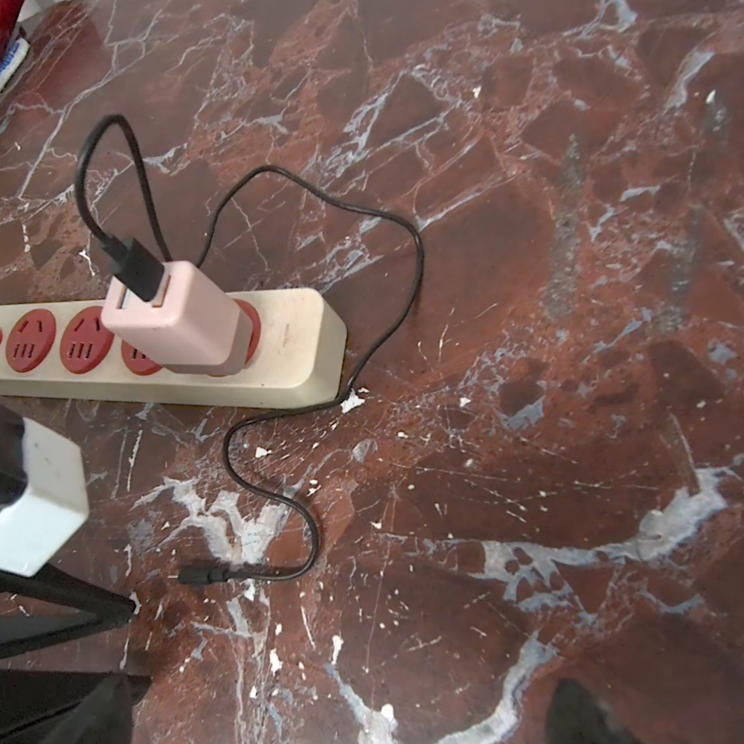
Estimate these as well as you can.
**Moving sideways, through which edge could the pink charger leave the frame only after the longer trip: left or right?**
Right.

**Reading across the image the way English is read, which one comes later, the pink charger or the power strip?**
The pink charger.

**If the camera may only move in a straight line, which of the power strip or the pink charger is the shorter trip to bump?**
The pink charger.

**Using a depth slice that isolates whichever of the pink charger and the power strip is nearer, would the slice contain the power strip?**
No.

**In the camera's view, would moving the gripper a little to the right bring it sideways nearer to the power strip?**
No.

